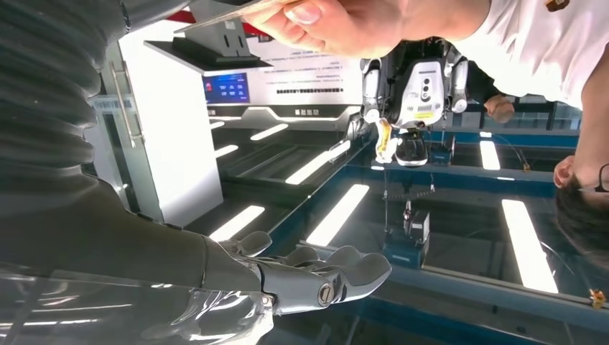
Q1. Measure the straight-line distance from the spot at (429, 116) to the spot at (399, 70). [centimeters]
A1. Roughly 39.8 centimeters.

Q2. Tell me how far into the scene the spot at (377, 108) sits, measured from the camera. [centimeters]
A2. Somewhere near 234.5 centimeters.

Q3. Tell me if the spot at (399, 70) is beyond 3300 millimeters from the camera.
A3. no

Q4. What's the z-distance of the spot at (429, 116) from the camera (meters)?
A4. Maybe 2.226 meters.

